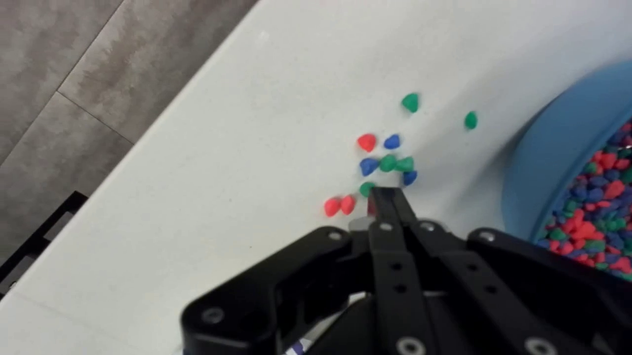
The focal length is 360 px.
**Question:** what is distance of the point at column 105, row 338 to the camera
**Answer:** ~0.223 m.

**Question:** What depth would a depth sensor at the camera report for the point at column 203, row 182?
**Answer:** ~0.182 m.

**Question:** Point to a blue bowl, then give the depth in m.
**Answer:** column 523, row 162, 0.164 m

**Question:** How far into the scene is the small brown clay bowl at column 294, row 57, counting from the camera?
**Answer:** No small brown clay bowl in view.

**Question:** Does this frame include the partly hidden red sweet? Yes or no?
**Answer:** Yes.

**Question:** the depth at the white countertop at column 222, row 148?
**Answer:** ~0.175 m.

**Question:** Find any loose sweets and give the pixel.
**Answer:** column 387, row 162

